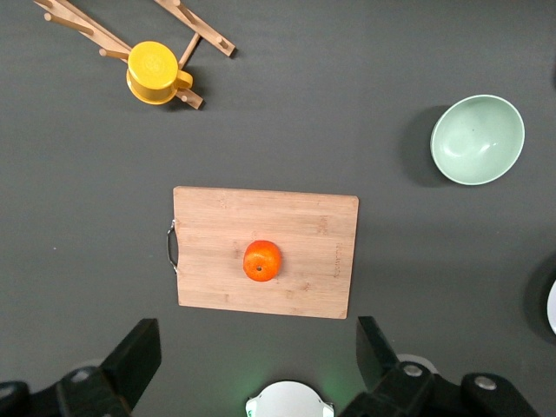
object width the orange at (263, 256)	6cm
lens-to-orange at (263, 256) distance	57cm
